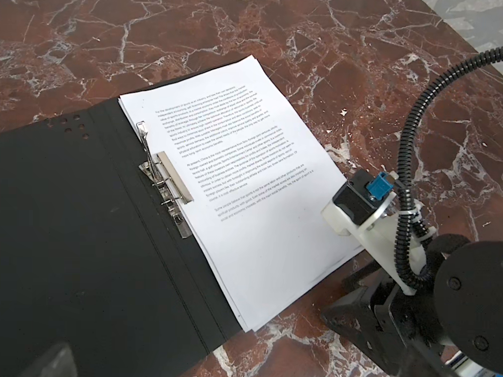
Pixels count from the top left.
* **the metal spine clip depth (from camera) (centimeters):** 39.2
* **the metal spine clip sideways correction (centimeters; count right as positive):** -8.9
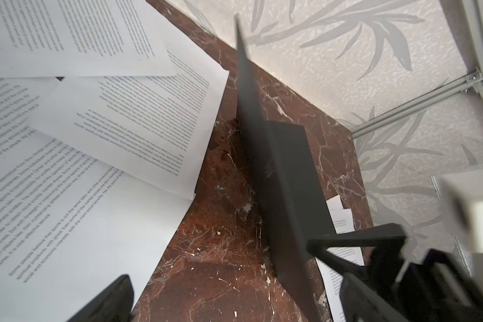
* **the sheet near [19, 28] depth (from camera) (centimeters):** 25.5
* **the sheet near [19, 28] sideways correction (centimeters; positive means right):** -26.0
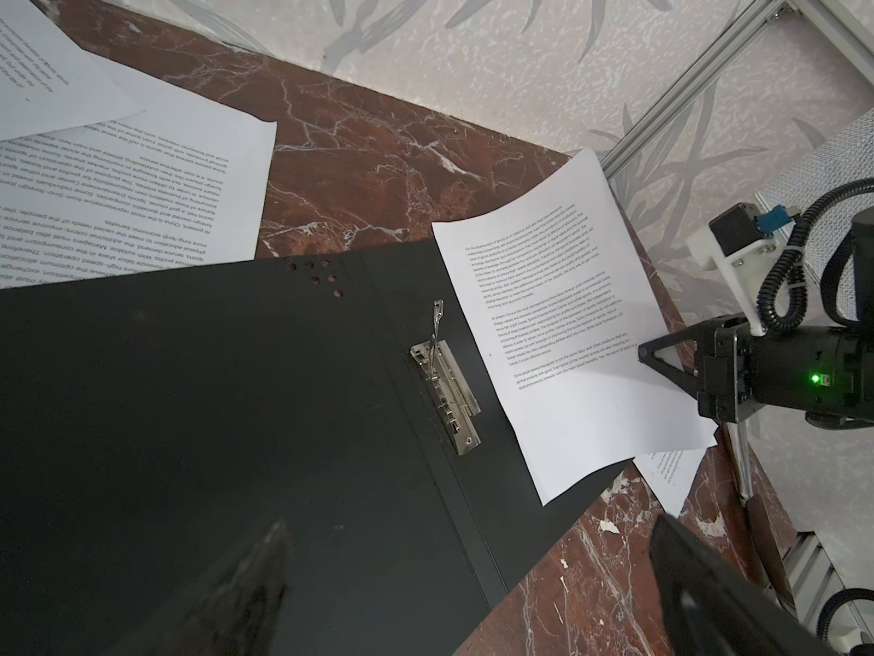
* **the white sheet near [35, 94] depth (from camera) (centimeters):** 26.7
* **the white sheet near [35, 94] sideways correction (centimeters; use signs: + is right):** -31.1
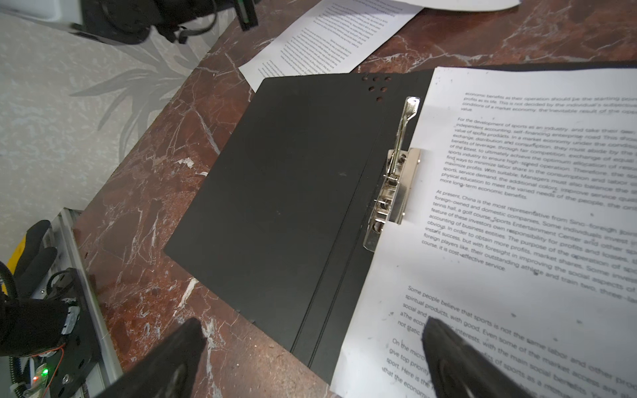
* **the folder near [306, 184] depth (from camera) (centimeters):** 26.2
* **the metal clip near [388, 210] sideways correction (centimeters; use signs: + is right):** 7.3
